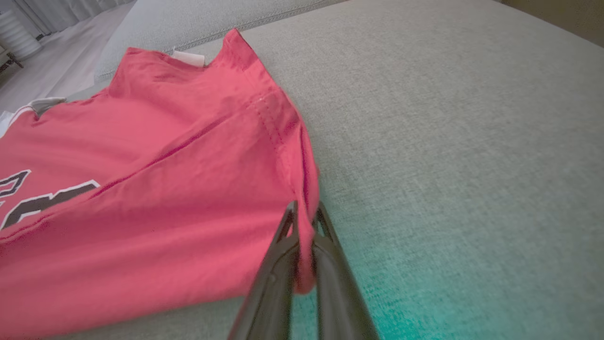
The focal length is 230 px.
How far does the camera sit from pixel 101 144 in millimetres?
167

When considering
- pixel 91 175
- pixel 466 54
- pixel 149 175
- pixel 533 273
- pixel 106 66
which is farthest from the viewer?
pixel 106 66

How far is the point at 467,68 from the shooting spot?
16.9 centimetres

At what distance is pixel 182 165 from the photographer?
133mm

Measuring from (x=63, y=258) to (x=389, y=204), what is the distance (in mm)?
176

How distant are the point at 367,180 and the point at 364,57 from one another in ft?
0.419

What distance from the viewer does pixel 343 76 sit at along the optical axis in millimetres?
181

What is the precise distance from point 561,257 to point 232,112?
0.614ft

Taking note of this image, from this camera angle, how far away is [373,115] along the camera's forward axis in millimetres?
152

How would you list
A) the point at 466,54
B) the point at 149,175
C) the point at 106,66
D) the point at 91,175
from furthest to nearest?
1. the point at 106,66
2. the point at 466,54
3. the point at 91,175
4. the point at 149,175

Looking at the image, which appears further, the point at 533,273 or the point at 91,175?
the point at 91,175

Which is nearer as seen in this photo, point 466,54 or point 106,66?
point 466,54

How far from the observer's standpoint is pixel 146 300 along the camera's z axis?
105mm

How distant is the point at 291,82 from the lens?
0.186 meters

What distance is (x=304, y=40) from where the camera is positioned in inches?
9.13

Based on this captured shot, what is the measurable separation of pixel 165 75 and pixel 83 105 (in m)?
0.097

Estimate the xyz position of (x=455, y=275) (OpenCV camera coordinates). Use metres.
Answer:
(0.065, 0.037, 0.097)

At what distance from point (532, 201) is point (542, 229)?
1.4 centimetres

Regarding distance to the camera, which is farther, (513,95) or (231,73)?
(231,73)

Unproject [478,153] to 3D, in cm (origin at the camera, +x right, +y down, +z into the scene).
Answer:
(9.7, -2.0, 12.6)

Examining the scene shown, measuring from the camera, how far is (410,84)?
16.5 centimetres

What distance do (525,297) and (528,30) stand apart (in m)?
0.245

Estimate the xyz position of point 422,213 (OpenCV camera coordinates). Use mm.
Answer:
(59, 12, 113)
